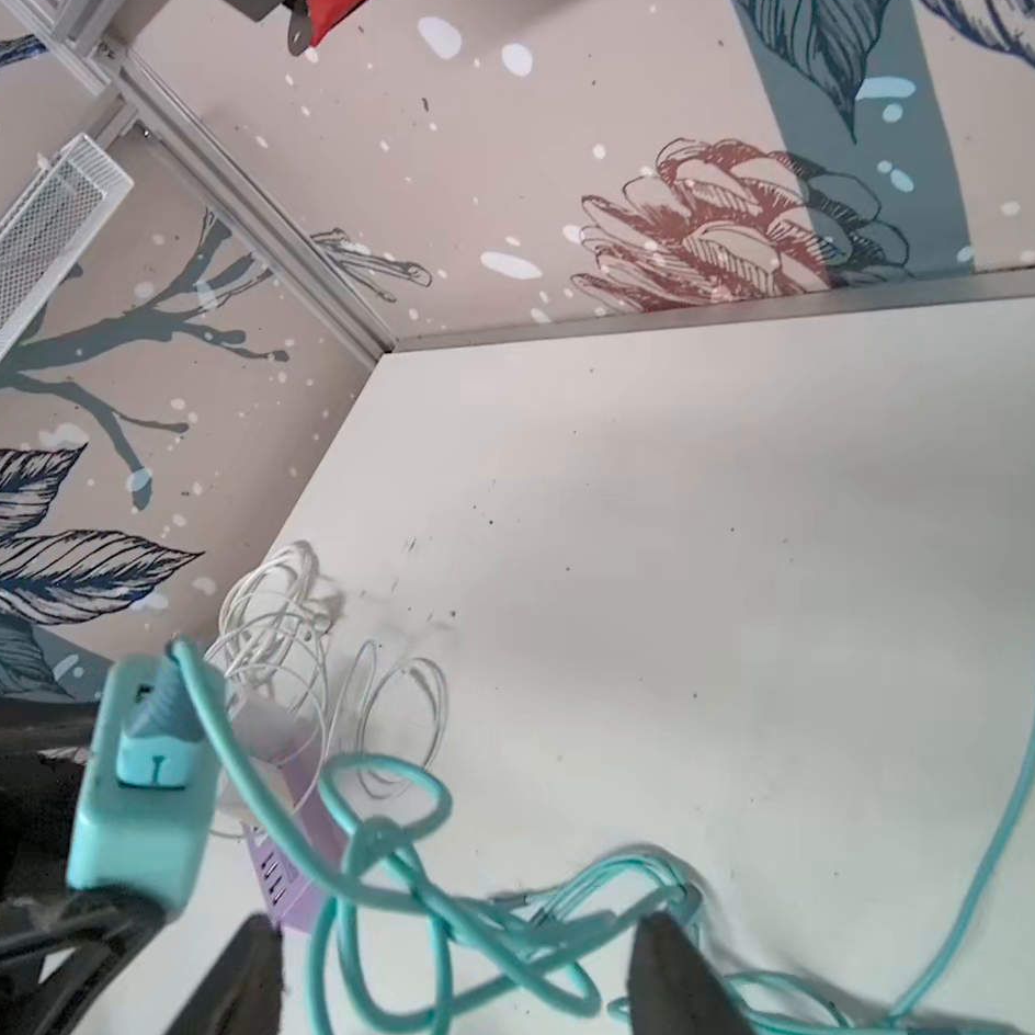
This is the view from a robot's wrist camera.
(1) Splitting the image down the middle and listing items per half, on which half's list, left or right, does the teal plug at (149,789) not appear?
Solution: Right
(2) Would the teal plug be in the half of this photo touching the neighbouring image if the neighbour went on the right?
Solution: No
